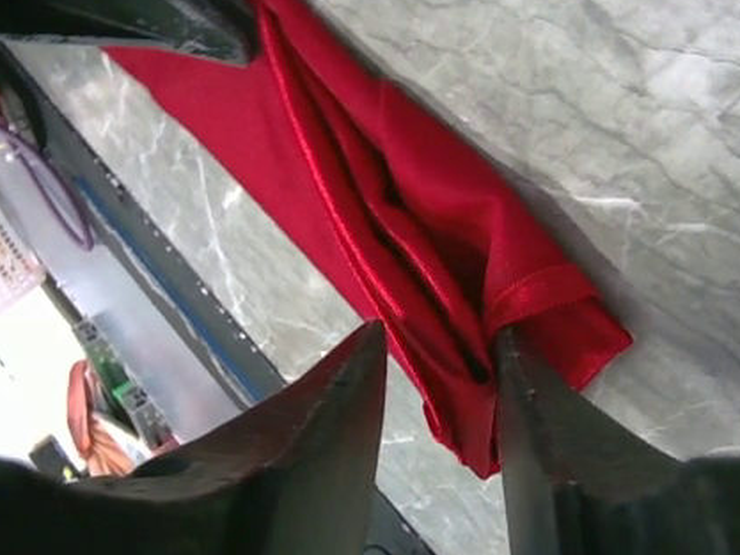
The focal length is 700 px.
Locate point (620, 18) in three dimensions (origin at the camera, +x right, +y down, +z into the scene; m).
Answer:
(0.043, -0.044, 0.114)

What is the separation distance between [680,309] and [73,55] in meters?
0.361

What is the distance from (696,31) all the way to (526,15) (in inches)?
1.41

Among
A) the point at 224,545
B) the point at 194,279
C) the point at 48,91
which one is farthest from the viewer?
the point at 48,91

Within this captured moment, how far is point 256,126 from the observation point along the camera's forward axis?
0.226m

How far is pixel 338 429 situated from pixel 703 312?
82 millimetres

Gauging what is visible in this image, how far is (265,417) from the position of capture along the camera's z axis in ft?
0.318

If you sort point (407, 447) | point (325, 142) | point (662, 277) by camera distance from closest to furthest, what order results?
point (662, 277), point (325, 142), point (407, 447)

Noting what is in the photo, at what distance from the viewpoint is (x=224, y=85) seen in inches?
9.00

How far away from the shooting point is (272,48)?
19.1 cm

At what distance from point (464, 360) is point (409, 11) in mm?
82

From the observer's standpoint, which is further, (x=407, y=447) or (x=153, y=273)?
(x=153, y=273)

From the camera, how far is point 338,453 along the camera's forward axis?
0.092m

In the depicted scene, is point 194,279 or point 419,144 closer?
point 419,144

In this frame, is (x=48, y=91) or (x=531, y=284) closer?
(x=531, y=284)

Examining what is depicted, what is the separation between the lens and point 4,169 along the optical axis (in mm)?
851

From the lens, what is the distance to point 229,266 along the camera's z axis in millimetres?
366

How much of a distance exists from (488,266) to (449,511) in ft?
0.601

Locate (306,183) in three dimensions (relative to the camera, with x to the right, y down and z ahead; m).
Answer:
(-0.018, -0.028, 0.211)

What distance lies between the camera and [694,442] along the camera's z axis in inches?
6.06

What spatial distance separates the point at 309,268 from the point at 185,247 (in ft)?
0.520

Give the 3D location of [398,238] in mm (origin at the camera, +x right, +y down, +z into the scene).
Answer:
(7, -10, 171)

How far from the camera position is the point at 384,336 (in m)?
0.141
